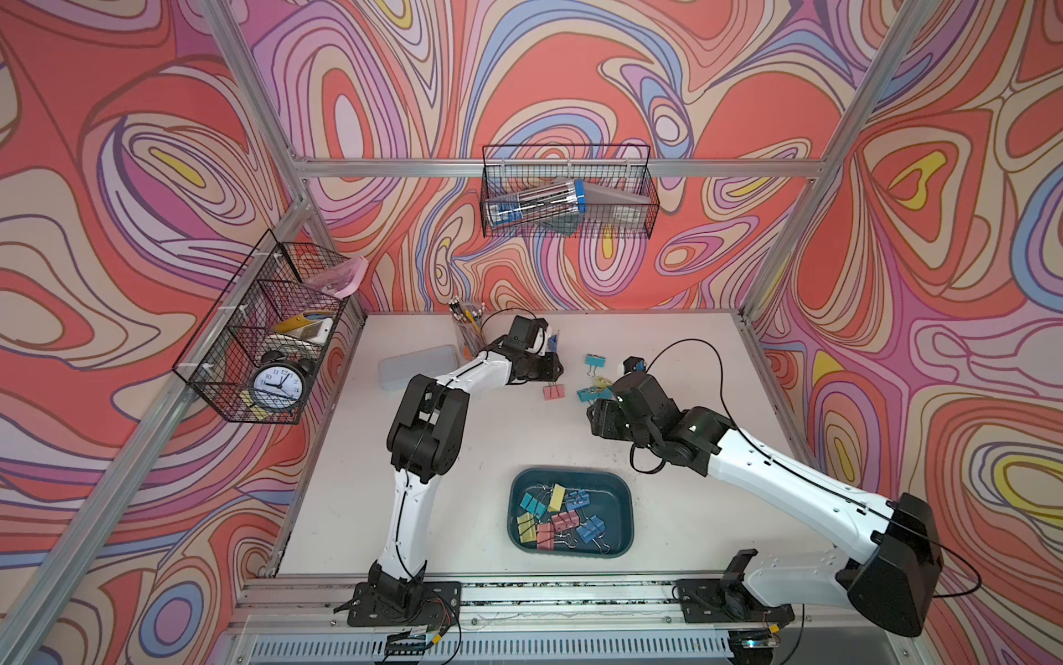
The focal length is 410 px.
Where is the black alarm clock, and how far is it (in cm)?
(279, 384), 68.9 cm
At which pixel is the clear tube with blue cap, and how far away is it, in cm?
(566, 198), 79.7 cm
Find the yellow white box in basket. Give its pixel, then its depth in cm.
(314, 325), 75.9 cm
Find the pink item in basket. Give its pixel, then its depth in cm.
(340, 280), 78.4 cm
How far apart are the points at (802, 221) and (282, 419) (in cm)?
122.4
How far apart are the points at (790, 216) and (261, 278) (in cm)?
120.8
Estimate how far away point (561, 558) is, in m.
0.794
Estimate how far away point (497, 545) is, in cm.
81.3
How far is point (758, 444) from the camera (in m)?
0.514
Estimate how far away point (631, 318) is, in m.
1.208
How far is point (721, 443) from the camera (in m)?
0.524
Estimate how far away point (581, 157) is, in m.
0.923
